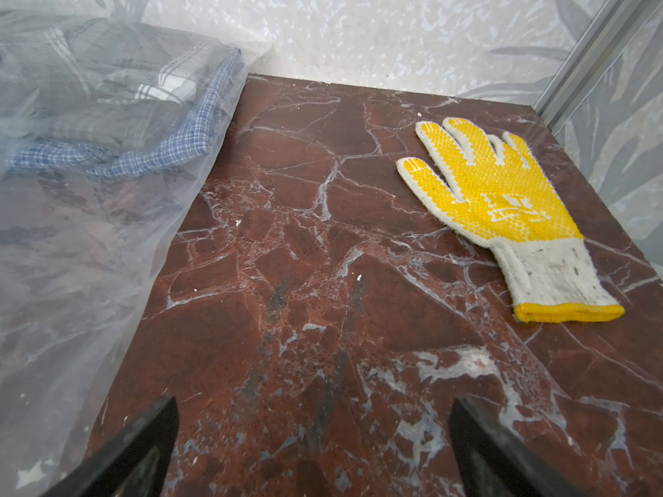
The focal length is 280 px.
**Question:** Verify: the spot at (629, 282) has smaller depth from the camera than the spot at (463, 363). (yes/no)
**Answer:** no

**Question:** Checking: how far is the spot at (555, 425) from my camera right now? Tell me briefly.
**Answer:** 16.7 cm or so.

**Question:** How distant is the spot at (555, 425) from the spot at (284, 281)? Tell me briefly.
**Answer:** approx 17.8 cm

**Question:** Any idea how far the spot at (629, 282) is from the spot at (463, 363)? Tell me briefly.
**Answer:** roughly 17.5 cm

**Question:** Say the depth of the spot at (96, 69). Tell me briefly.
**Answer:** 25.2 cm or so.

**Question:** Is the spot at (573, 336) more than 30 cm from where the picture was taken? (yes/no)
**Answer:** no

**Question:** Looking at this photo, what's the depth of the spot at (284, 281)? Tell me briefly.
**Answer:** About 19.5 cm.

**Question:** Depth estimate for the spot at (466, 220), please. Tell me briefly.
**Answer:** 24.2 cm.

